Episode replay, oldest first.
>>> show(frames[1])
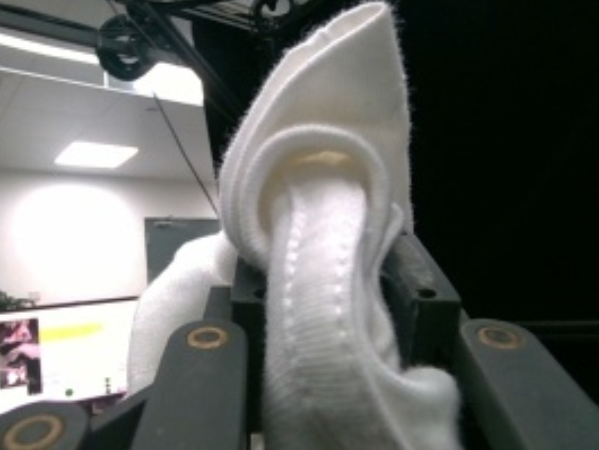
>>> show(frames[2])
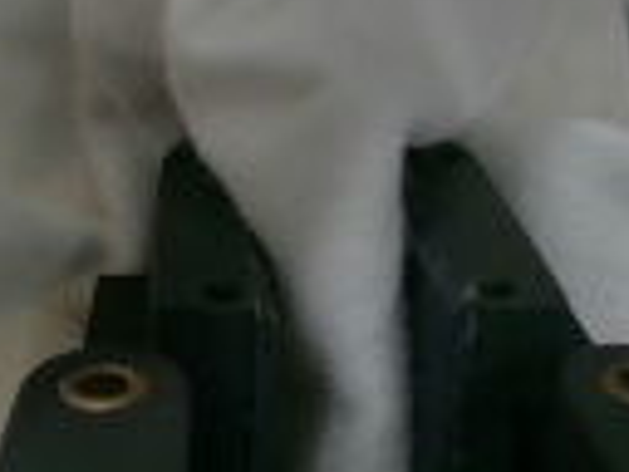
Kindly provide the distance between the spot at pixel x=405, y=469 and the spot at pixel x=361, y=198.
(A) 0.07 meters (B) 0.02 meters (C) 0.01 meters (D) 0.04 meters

B

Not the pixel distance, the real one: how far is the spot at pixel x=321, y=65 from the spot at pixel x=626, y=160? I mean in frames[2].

0.03 meters

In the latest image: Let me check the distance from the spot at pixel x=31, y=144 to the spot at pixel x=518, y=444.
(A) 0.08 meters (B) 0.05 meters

B

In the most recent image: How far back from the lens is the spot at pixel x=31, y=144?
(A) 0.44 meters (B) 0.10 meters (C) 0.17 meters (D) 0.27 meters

B

